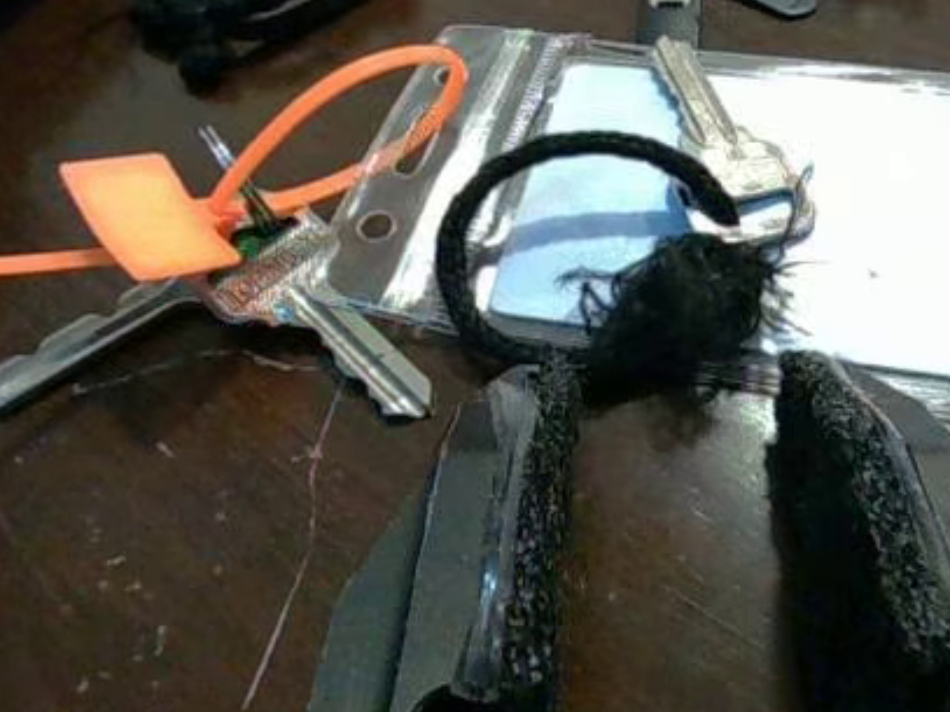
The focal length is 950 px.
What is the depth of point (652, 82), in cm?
16.7
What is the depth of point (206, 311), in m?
0.140
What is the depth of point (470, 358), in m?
0.131
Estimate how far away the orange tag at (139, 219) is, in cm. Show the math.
True size ~ 1.4 cm
Edges: (103, 245), (183, 189)
Size in the image = sqrt((183 - 103)**2 + (245 - 189)**2) = 98 px
Distance from the camera = focal length * true size / size in the image = 950 * 1.4 / 98 = 13.6 cm
